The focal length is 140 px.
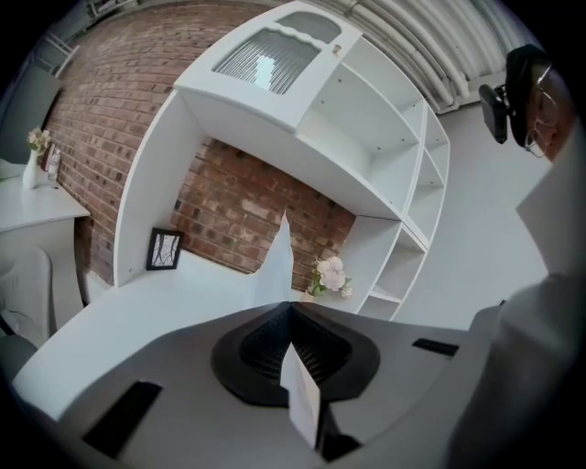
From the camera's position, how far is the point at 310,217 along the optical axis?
612 millimetres

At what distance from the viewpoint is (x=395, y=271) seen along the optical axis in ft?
1.811

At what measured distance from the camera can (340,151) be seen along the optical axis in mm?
516

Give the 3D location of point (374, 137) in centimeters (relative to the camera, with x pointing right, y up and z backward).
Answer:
(34.7, 40.1, -45.6)

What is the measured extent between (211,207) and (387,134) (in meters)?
0.751

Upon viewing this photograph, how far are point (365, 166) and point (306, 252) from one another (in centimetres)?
49.2

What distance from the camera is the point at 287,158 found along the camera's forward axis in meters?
0.365

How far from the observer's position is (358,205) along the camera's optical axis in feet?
1.495

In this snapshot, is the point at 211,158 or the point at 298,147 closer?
the point at 298,147

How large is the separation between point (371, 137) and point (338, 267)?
1.811 ft

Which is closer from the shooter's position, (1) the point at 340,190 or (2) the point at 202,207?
(1) the point at 340,190

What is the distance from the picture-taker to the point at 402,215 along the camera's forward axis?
0.360 metres

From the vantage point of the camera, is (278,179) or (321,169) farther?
(278,179)

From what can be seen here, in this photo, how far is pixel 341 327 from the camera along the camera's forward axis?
6.4 centimetres

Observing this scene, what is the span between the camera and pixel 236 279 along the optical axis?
49.9 centimetres

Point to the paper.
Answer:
(281, 261)

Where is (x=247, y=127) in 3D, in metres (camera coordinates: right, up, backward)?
(-0.103, 0.250, -0.270)

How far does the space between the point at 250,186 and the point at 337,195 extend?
0.335 meters
